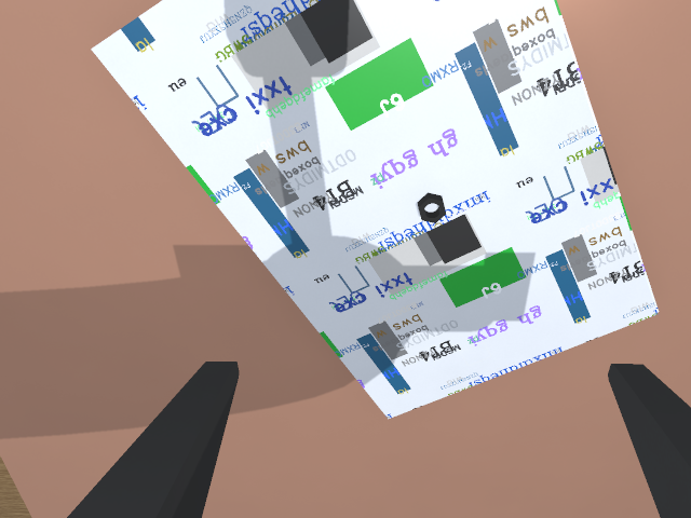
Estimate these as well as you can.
measured depth of the nut at (432, 215) (meters)	0.197
estimated depth of the book at (381, 135) (meters)	0.184
closer to camera (point (99, 358) vs point (310, 189))	point (310, 189)
point (484, 1) vs point (561, 282) nearer camera	point (484, 1)
point (635, 328) depth value (meters)	0.236
range to point (349, 210) (meters)	0.201
